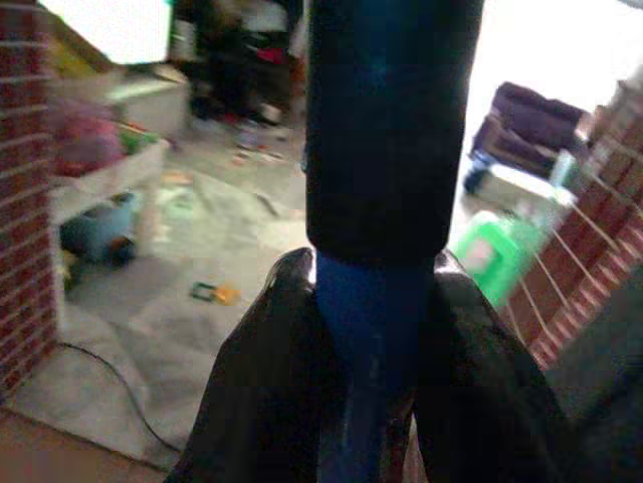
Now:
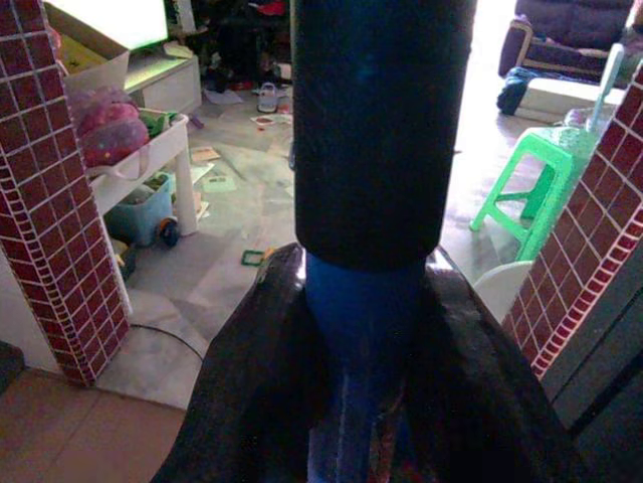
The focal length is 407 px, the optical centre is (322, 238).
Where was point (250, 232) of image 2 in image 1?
[206, 264]
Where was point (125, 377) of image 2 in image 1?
[39, 400]
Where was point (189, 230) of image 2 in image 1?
[144, 253]
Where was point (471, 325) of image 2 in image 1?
on the gripper
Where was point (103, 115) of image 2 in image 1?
[81, 127]
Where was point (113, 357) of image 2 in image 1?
[31, 376]
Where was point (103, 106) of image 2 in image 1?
[83, 118]
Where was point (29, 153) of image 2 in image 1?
out of view
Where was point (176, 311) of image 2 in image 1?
[112, 335]
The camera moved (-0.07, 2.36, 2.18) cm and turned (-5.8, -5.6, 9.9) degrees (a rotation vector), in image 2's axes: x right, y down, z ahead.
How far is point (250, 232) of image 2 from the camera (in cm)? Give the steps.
Match in image 1: (206, 264)
Lens distortion: small
Without the rotation = (206, 264) rotated by (5.8, 5.6, -9.9) degrees = (251, 238)
Parallax in y = 238 - 232 = 6 px, too small to triangulate
Estimated depth ≈ 134.7 cm
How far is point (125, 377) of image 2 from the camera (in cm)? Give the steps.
Match in image 1: (39, 400)
Lens distortion: small
Without the rotation = (39, 400) rotated by (5.8, 5.6, -9.9) degrees = (128, 385)
Parallax in y = 385 - 377 = 8 px, too small to triangulate
Estimated depth ≈ 91.0 cm
